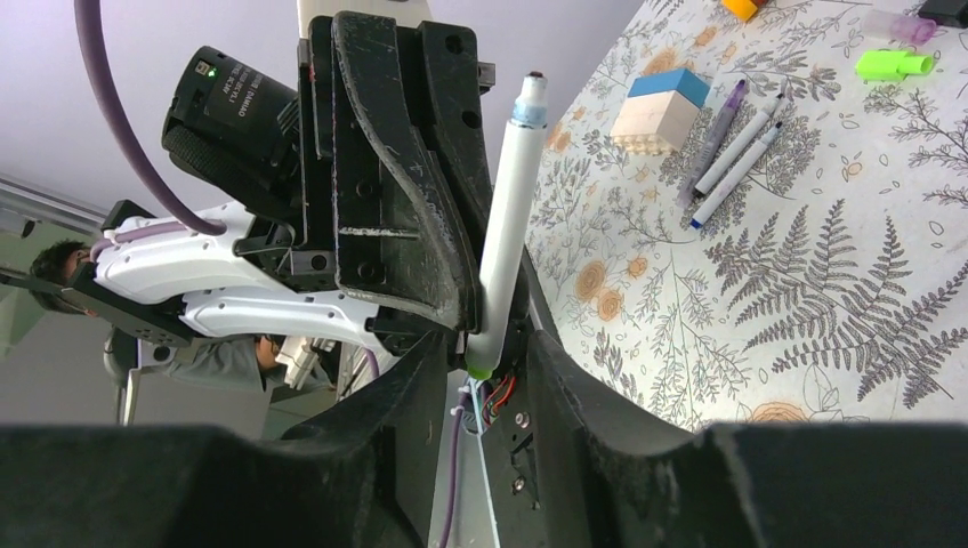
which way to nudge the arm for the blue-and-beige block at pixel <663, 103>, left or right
right
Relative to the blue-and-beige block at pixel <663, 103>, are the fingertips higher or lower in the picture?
lower
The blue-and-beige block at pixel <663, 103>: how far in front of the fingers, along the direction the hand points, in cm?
28.5
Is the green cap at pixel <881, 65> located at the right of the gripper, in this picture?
yep
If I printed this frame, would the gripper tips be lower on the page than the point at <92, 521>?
nope
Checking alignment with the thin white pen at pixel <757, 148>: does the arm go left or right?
right
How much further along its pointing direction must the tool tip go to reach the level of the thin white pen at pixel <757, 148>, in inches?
8.0
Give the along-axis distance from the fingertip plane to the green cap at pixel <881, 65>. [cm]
18.9
